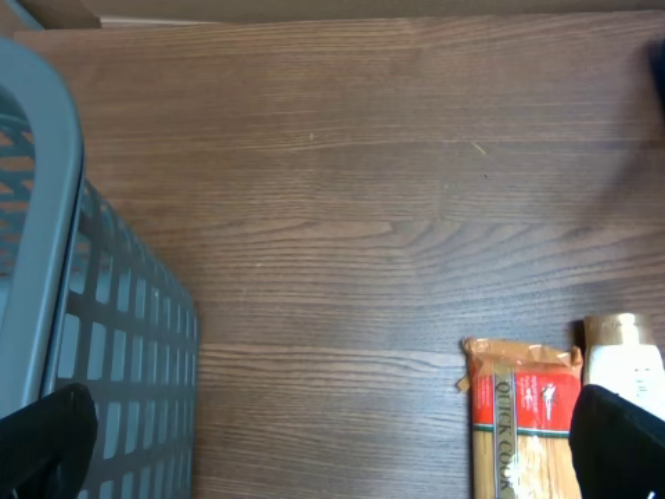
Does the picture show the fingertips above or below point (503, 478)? Above
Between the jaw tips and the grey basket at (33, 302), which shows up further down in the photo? The jaw tips
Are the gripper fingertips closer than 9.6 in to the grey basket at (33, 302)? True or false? True
